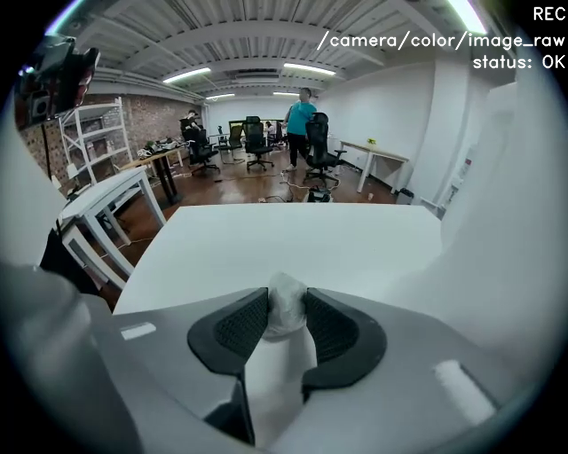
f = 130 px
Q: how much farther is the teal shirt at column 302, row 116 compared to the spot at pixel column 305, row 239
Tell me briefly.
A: Around 197.4 cm, I think.
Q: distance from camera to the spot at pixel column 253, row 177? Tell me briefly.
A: That's 251.6 cm.
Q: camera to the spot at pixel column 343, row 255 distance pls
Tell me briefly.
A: 15.7 cm, roughly.
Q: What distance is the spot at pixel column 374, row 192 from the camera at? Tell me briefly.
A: I'd say 224.1 cm.
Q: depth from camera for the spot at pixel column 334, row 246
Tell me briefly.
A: 16.6 cm or so.
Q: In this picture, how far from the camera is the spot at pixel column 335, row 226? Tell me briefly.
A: I'd estimate 19.8 cm.
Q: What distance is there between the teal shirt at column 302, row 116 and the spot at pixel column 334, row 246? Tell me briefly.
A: roughly 290.7 cm
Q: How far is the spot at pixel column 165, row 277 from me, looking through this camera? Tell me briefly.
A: 12.1 cm or so.
